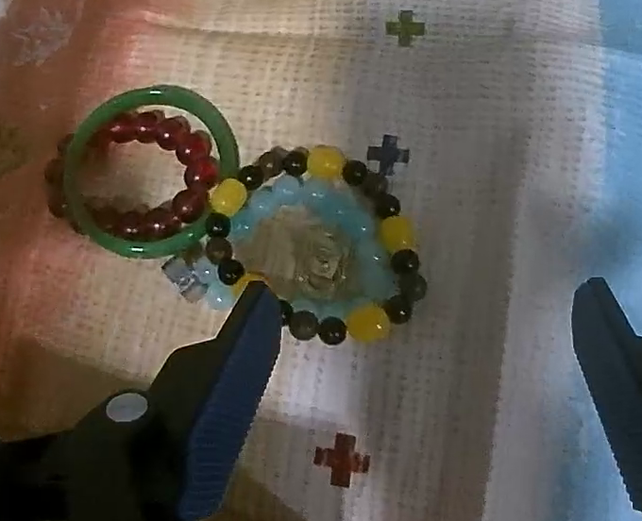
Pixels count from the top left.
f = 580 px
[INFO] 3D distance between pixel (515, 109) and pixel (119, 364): 184mm
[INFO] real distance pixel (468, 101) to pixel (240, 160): 94mm
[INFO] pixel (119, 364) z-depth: 218mm
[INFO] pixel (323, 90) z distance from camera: 228mm
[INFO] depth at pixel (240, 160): 231mm
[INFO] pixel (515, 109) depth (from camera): 209mm
